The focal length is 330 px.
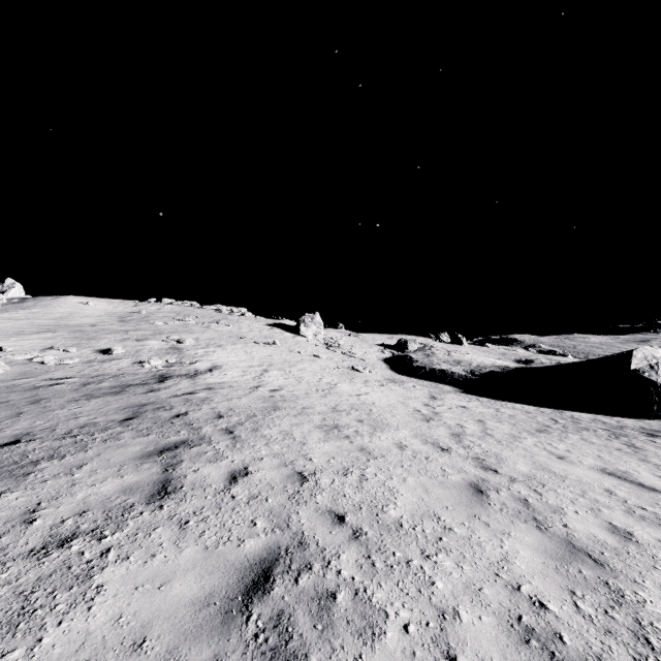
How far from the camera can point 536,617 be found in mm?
3088

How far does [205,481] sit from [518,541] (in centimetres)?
463

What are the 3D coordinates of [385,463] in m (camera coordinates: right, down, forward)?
(1.13, 2.72, 6.78)

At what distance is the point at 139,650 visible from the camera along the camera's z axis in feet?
8.50

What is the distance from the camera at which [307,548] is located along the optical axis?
385 cm

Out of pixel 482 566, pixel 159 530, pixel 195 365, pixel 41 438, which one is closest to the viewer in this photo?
pixel 482 566

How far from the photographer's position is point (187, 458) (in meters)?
6.21

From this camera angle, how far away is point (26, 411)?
888 centimetres

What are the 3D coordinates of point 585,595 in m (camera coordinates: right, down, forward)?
(2.66, 2.76, 3.45)

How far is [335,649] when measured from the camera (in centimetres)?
267

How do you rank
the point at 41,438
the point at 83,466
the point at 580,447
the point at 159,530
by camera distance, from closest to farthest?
the point at 159,530 → the point at 83,466 → the point at 41,438 → the point at 580,447

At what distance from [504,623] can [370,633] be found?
48.9 inches

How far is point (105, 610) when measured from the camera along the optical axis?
2916 millimetres

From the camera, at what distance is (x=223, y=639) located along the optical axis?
271 cm

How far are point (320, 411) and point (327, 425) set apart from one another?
1652mm

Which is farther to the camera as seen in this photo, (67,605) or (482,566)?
(482,566)

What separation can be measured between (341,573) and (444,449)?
539 cm

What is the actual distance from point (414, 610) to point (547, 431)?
12.3 m

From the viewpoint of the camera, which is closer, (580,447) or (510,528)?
(510,528)

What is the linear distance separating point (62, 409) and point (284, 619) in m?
9.48

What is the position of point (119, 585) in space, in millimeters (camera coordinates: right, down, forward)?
(-2047, 2467, 3203)

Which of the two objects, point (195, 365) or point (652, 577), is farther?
point (195, 365)

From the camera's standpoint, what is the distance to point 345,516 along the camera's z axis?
453 centimetres
